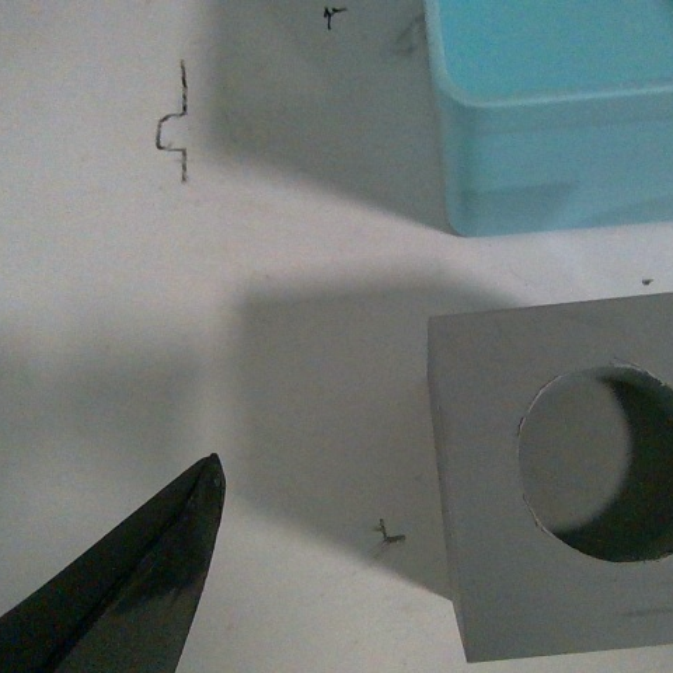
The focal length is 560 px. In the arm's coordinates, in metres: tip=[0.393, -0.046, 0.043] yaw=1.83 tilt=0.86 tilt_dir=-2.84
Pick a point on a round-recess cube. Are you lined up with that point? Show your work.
Round-recess cube: pixel (490, 421)
Spot straight below the gripper: (423, 506)
Gap right in the picture ≈ 0.017 m
Gap up in the picture ≈ 0.016 m
Picture right, in the arm's axes = (cos(yaw), sin(yaw)) = (cos(1.83), sin(1.83)) = (-0.256, 0.967)
Picture up, in the arm's axes = (-sin(yaw), cos(yaw)) = (-0.967, -0.256)
Move = gap right × picture right + gap up × picture up = 0.017 × (-0.256, 0.967) + 0.016 × (-0.967, -0.256) = (-0.020, 0.012) m
Target = tip + move = (0.393, -0.046) + (-0.020, 0.012) = (0.373, -0.034) m
Distance to move = √((-0.020)² + 0.012²) = 0.023 m
Lined up (within 0.02 m)? 0.023 ≥ 0.02, so no
